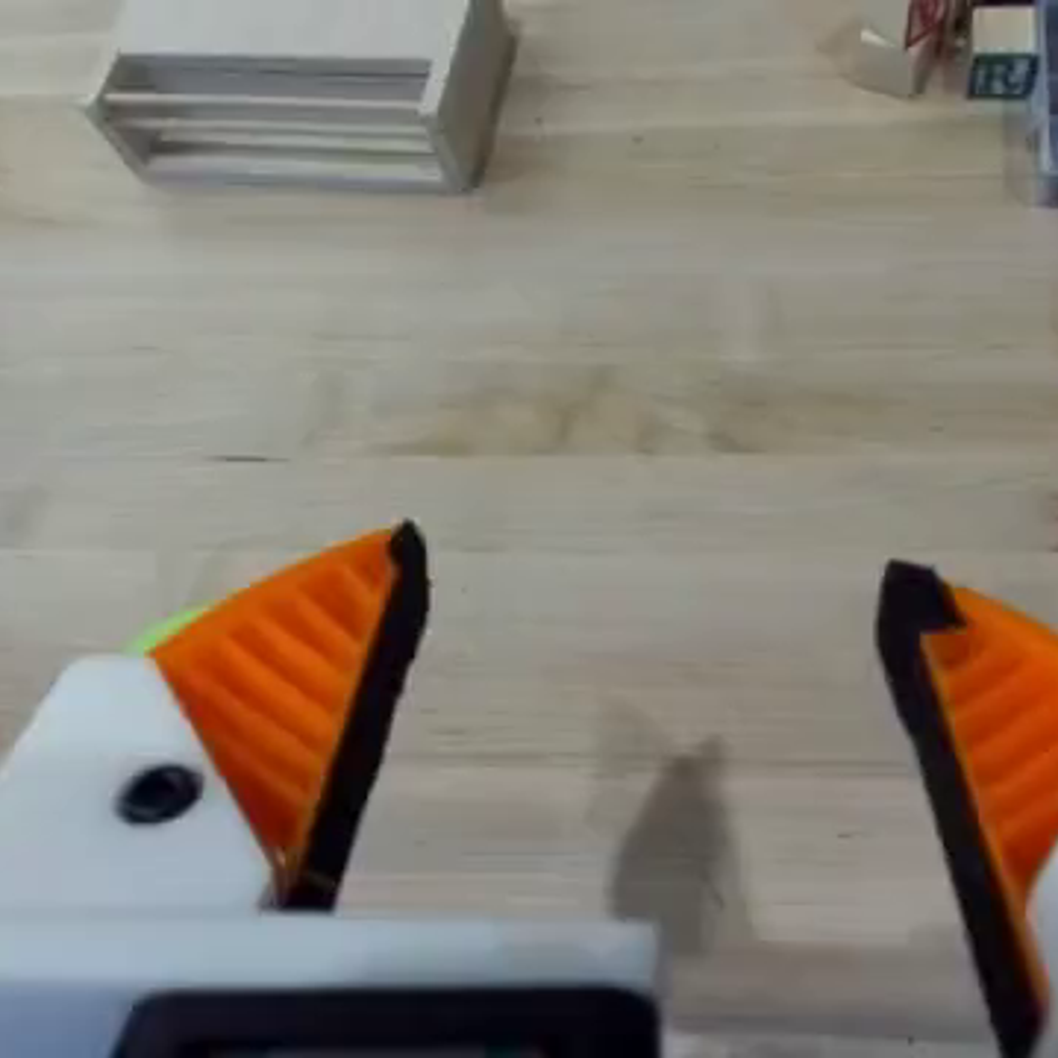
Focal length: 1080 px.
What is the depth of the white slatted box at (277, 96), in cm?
52.0
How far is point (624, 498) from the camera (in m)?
0.460
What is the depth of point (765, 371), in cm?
47.7
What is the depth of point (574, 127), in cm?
54.7
